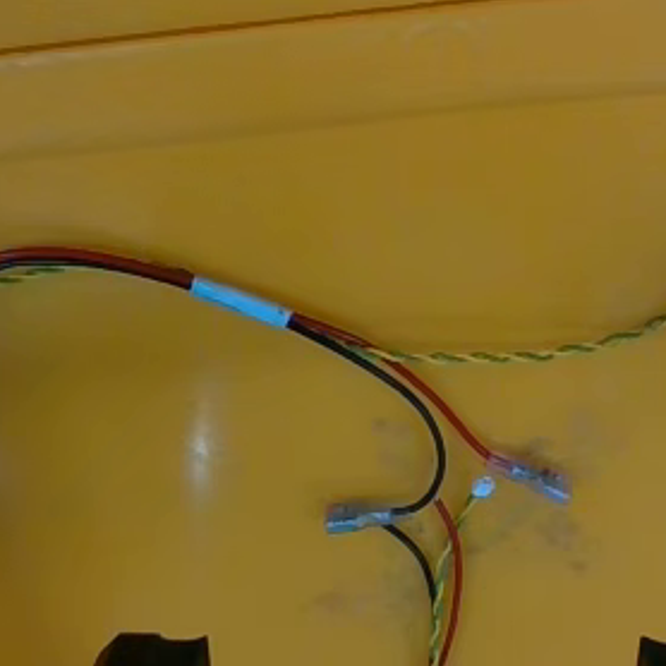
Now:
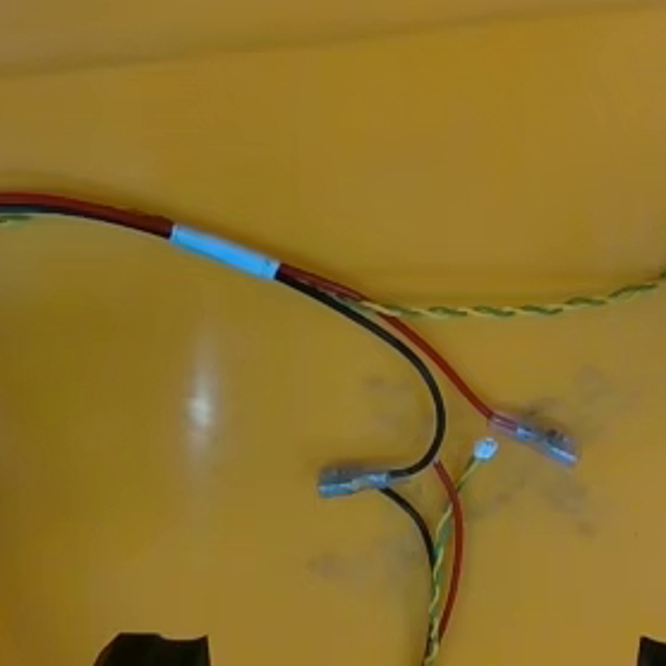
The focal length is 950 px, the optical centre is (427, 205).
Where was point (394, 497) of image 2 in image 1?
[396, 533]
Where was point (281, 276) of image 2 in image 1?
[293, 325]
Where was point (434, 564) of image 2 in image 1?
[435, 599]
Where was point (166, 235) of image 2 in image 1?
[186, 287]
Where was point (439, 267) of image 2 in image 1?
[440, 316]
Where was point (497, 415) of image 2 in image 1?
[493, 455]
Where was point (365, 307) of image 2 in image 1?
[371, 354]
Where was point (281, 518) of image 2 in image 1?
[289, 555]
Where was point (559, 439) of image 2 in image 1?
[552, 478]
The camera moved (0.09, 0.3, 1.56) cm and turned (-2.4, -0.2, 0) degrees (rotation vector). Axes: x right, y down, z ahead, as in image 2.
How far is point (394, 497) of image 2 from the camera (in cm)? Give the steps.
In image 1: (396, 533)
Lens distortion: small
Without the rotation = (396, 533) rotated by (2.4, 0.2, 0) degrees = (400, 489)
Disparity in y = 489 - 497 = -8 px, too small to triangulate
Depth: about 23.2 cm
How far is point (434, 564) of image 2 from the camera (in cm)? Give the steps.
In image 1: (435, 599)
Lens distortion: small
Without the rotation = (435, 599) rotated by (2.4, 0.2, 0) degrees = (438, 553)
Disparity in y = 553 - 564 = -11 px
Pixels from centre = 553 - 205 = 348 px
Depth = (focal length * move down - pixels from centre * move ahead) / disparity = (950 * 0.3 - 348 * 1.56) / (-11) = (285 - 542.88) / (-11) = -257.88 / (-11) = 23.4 cm
